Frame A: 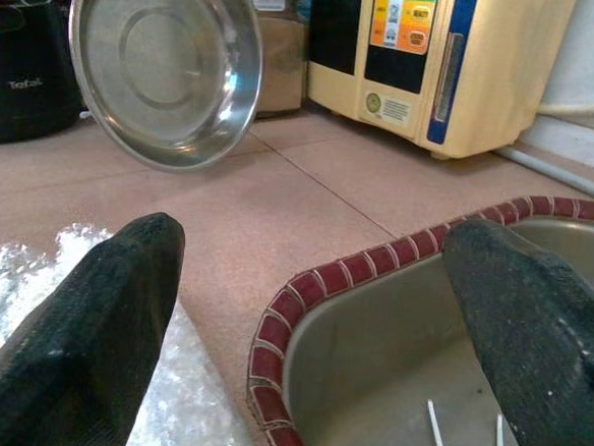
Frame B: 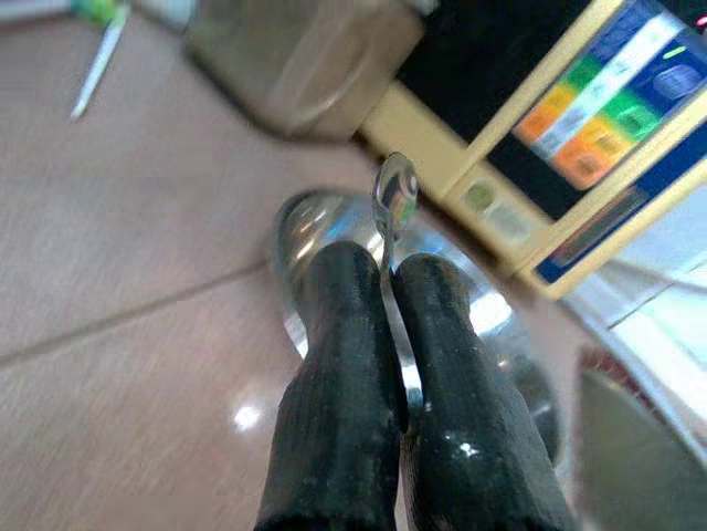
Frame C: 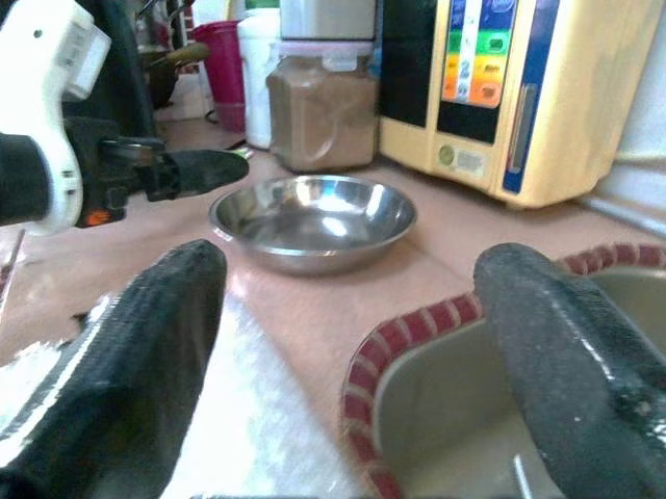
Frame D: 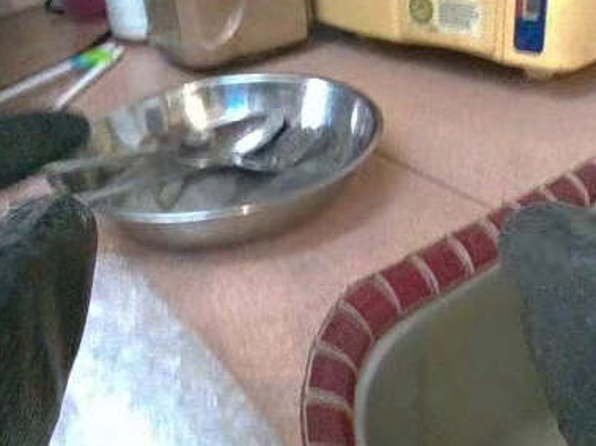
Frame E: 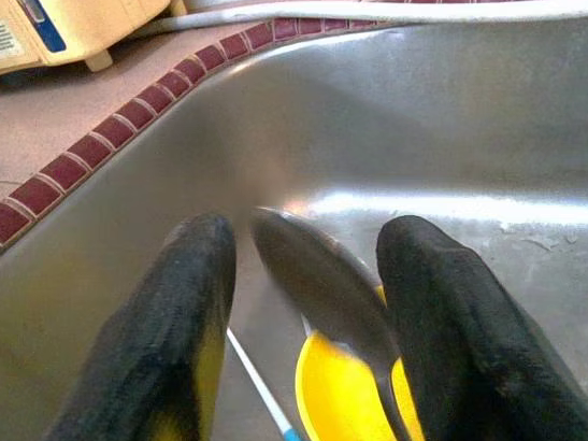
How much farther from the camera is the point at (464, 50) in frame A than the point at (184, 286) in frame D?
2 in.

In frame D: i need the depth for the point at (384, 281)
~10 in.

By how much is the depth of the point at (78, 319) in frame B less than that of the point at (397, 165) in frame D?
7 in.

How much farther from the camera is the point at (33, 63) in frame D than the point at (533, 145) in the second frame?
9 in.

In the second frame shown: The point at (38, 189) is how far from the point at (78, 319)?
~2 in.

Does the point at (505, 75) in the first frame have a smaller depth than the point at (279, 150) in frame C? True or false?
True.

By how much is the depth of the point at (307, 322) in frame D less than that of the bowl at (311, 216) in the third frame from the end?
6 in.

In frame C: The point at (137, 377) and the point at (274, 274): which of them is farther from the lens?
The point at (274, 274).

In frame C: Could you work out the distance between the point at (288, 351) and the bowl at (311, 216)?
~7 in.

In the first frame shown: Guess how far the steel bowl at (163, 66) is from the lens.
~12 in.

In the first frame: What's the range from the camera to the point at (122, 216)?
~11 in.

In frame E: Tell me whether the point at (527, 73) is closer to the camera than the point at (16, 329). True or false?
False.

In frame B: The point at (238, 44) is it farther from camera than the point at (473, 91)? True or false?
False.

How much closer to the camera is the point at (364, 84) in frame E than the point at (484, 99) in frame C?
3 in.

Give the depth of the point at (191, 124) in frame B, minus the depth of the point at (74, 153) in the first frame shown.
-5 in.

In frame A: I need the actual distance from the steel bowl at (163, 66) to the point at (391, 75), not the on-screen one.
~8 in.

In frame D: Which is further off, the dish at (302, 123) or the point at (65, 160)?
The dish at (302, 123).

